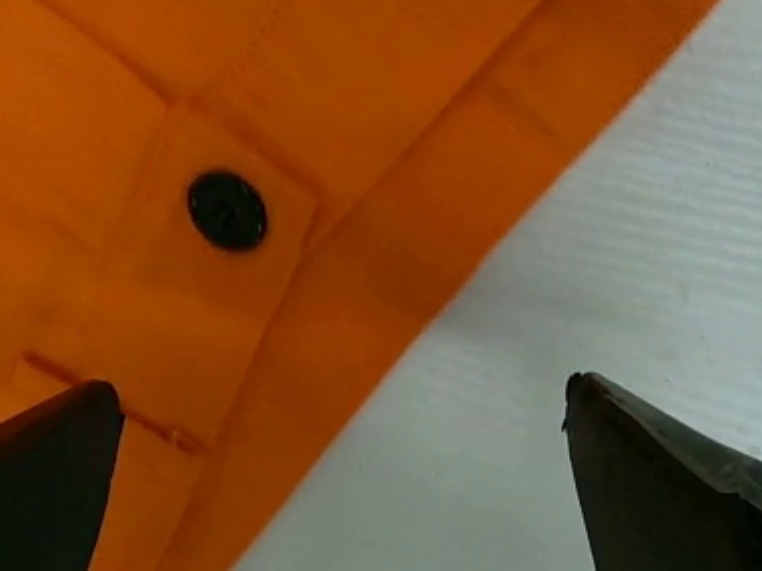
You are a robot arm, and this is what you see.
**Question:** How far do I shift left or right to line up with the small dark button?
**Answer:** left 1.1 inches

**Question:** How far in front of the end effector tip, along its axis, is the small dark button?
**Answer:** 2.0 inches

